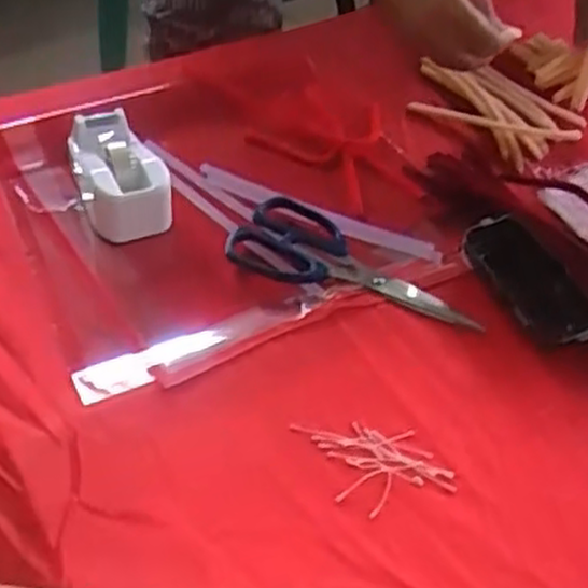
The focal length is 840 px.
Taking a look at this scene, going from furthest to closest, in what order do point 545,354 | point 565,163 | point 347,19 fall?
1. point 347,19
2. point 565,163
3. point 545,354

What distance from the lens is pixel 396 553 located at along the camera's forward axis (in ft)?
1.475

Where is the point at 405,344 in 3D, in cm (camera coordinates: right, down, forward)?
(7.1, 3.2, 53.0)

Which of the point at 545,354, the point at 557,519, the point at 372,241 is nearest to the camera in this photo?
the point at 557,519

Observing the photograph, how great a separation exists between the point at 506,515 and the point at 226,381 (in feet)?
0.581

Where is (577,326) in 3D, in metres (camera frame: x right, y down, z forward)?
(0.179, 0.021, 0.523)

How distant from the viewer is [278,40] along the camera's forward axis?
29.68 inches

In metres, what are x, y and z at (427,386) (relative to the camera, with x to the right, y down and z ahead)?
(0.081, 0.056, 0.511)

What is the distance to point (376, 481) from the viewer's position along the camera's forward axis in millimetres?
470

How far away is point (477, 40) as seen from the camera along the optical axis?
1.992 feet

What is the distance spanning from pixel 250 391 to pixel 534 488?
0.173 meters

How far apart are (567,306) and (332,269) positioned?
15.6cm

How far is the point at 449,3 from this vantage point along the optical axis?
0.590 meters

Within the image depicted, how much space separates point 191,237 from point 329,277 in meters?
0.106

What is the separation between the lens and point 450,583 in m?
0.441

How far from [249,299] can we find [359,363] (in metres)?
0.094

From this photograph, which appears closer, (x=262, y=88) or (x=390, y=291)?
(x=390, y=291)

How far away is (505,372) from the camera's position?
0.522 m

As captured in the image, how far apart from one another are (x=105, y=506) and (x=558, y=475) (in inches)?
9.98

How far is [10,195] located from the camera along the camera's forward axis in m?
0.604

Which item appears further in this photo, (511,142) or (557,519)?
(511,142)

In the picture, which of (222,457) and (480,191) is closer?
(222,457)

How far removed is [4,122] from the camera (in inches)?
24.68
